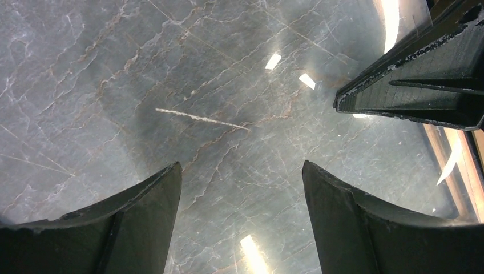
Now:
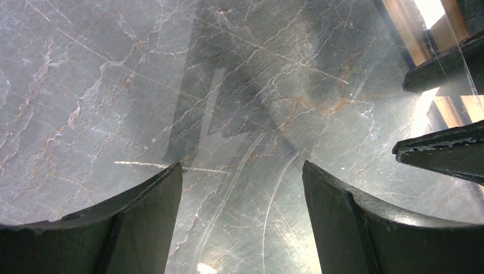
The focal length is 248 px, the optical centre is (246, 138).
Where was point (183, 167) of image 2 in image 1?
[213, 120]
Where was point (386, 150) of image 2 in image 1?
[372, 123]
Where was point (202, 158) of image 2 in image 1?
[230, 113]
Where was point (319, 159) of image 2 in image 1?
[322, 125]
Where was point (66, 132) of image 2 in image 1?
[120, 76]
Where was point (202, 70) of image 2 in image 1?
[241, 38]
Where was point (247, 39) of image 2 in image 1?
[278, 18]
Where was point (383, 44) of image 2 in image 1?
[372, 37]
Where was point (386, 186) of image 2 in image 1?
[371, 156]
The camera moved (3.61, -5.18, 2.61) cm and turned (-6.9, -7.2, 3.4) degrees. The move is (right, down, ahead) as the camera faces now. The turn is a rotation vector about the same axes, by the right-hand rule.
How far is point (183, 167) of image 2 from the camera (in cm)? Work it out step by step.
Match in image 1: (213, 120)
Lens distortion: small
Without the rotation = (213, 120) rotated by (6.9, 7.2, -3.4) degrees = (242, 91)
Disparity in y = 91 − 167 = -76 px
Pixels from centre = 91 − 138 = -47 px
Depth = (focal length × move down − pixels from centre × move ahead) / disparity = (248 × (-5.18) − (-47) × 2.61) / (-76) = (-1284.64 − (-122.67)) / (-76) = -1161.97 / (-76) = 15.3 cm
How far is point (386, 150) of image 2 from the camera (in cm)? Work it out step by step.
Match in image 1: (372, 123)
Lens distortion: small
Without the rotation = (372, 123) rotated by (6.9, 7.2, -3.4) degrees = (415, 81)
Disparity in y = 81 − 150 = -69 px
Pixels from centre = 81 − 138 = -57 px
Depth = (focal length × move down − pixels from centre × move ahead) / disparity = (248 × (-5.18) − (-57) × 2.61) / (-69) = (-1284.64 − (-148.77)) / (-69) = -1135.87 / (-69) = 16.5 cm
